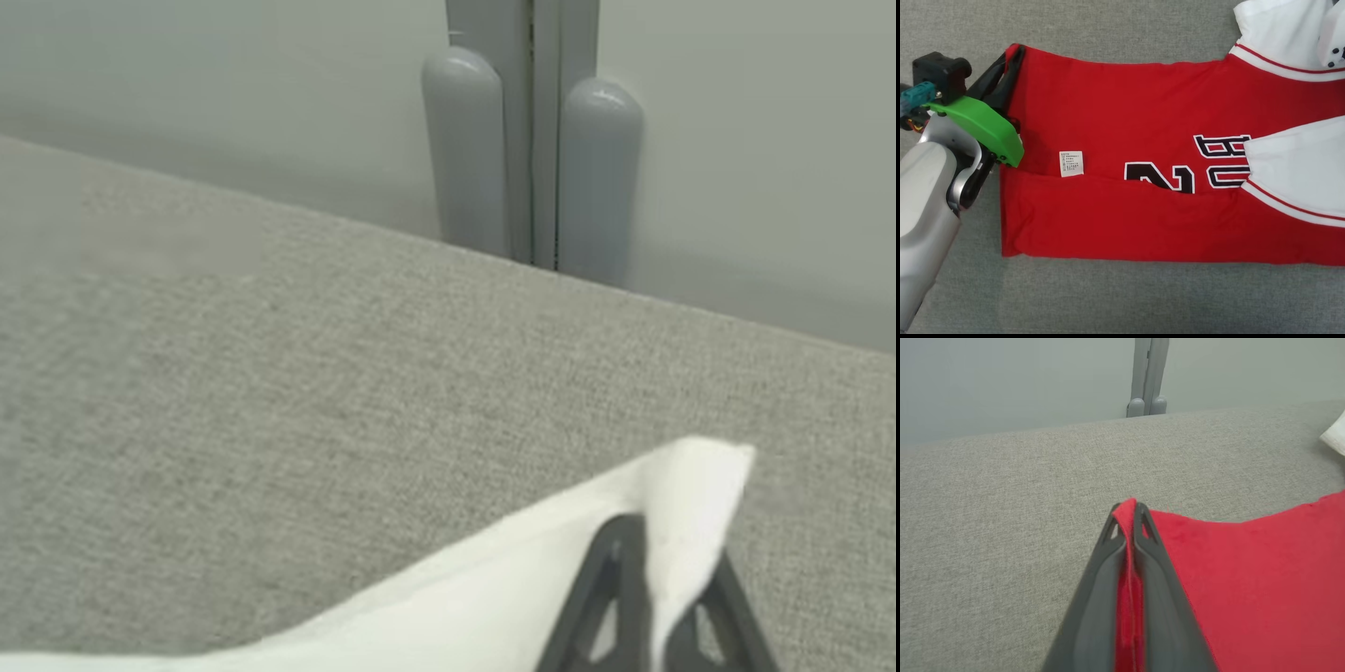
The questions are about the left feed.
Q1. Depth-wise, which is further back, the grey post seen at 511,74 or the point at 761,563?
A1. The grey post seen at 511,74

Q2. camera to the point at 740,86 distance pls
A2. Approximately 44.1 cm

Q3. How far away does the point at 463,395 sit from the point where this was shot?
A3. Approximately 19.2 cm

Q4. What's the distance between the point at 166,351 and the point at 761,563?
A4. Approximately 12.5 cm

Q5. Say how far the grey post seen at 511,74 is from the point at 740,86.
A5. Approximately 11.6 cm

